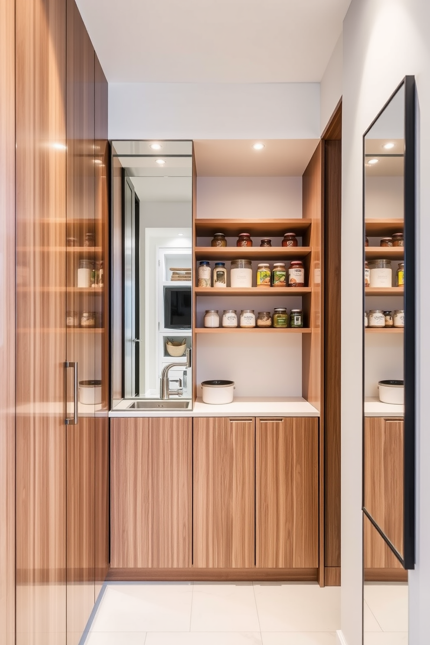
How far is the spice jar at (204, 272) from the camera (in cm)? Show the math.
Opposite edges: (204, 260), (204, 287)
Real span ≈ 16.3 cm
Apparent span = 287 − 260 = 27 px
Focal length ≈ 440 px
Distance from the camera = focal length × real span ÷ apparent span = 440 × 16.3 ÷ 27 = 265.6 cm
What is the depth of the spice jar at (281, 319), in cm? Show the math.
Opposite edges: (280, 307), (280, 328)
Real span ≈ 12.8 cm
Apparent span = 328 − 307 = 21 px
Distance from the camera = focal length × real span ÷ apparent span = 440 × 12.8 ÷ 21 = 268.2 cm
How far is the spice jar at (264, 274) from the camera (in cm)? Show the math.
Opposite edges: (263, 262), (263, 287)
Real span ≈ 15.1 cm
Apparent span = 287 − 262 = 25 px
Distance from the camera = focal length × real span ÷ apparent span = 440 × 15.1 ÷ 25 = 265.8 cm
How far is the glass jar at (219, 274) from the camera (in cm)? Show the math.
Opposite edges: (219, 261), (219, 287)
Real span ≈ 15.9 cm
Apparent span = 287 − 261 = 26 px
Distance from the camera = focal length × real span ÷ apparent span = 440 × 15.9 ÷ 26 = 269.1 cm
